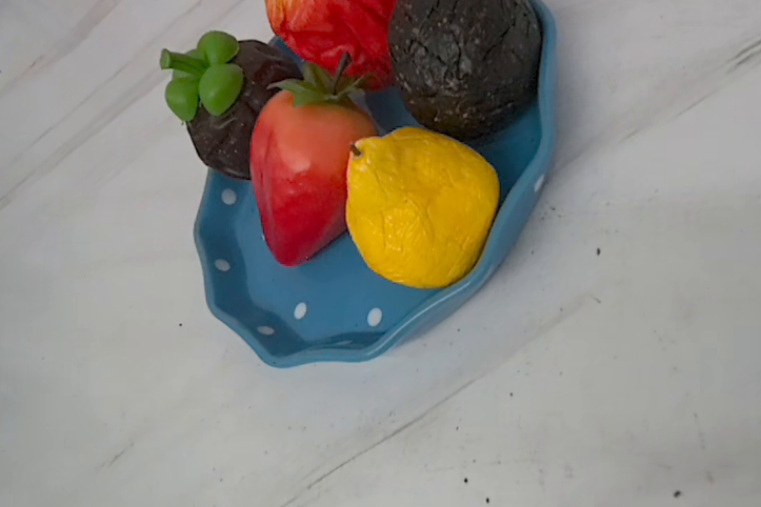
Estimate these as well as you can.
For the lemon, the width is 5 cm.
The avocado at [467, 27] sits 25 cm from the camera.
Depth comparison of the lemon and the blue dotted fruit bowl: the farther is the blue dotted fruit bowl.
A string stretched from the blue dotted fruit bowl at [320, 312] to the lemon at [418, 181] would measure 9 cm.
